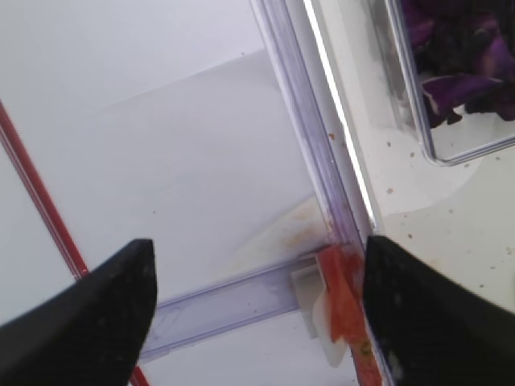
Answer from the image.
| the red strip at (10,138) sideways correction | 14.4 centimeters left |
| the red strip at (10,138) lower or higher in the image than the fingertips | higher |
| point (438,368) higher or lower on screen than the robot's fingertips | lower |
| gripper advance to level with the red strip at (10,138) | 12.1 centimeters |
